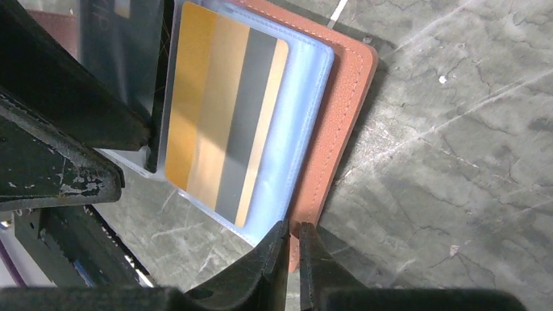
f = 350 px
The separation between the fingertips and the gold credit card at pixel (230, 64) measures 72 mm.
